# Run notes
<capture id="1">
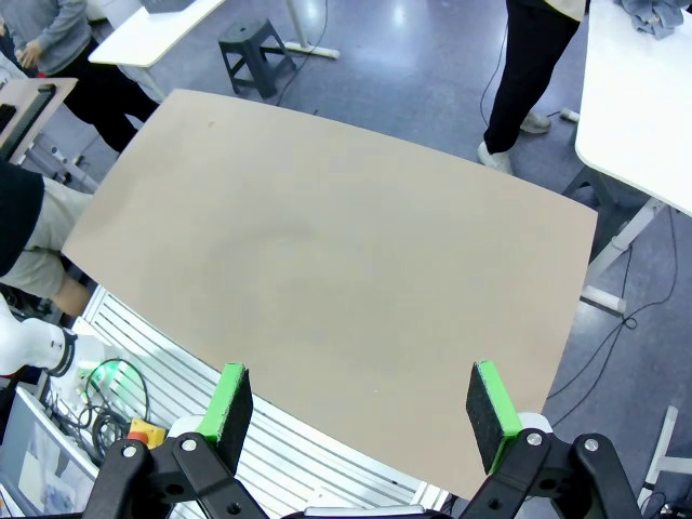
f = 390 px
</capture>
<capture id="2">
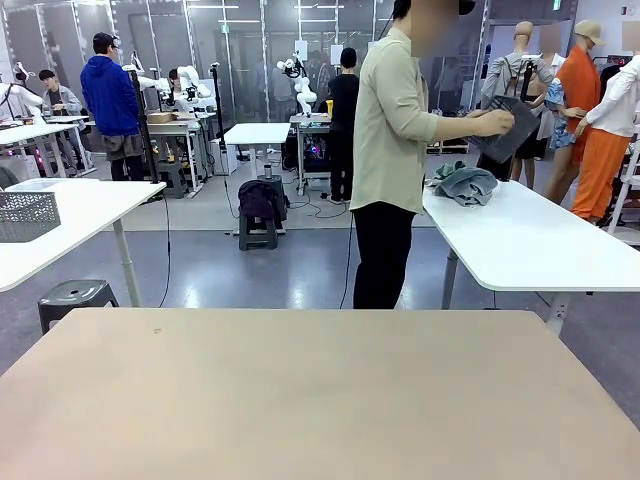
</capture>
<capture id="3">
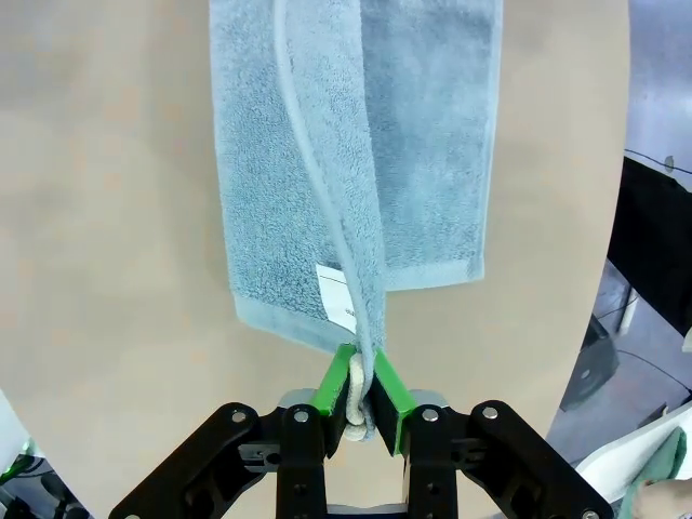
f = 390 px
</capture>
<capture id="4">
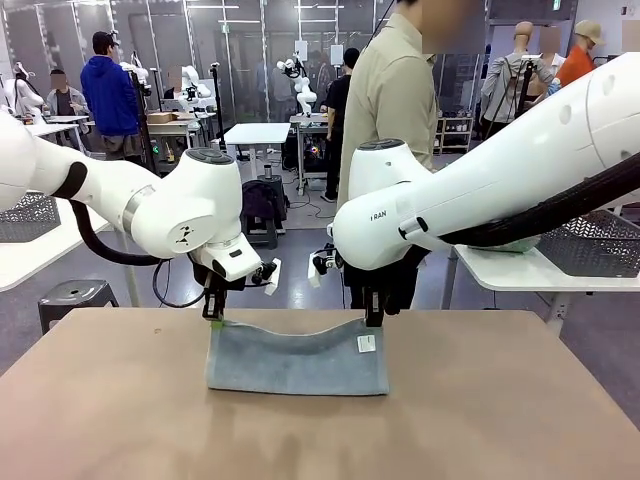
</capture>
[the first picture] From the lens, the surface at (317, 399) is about 64.7 centimeters away.
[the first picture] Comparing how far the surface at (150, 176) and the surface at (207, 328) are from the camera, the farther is the surface at (150, 176).
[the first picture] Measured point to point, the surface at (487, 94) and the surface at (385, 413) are 194.1 centimeters apart.
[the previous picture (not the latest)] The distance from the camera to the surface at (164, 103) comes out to 20.4 centimeters.
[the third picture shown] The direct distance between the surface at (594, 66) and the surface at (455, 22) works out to 12.1 centimeters.
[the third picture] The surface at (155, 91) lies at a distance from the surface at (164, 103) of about 1.0 centimeters.
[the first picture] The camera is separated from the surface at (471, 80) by 201.5 centimeters.
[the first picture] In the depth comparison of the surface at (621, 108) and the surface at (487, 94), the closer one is the surface at (621, 108).
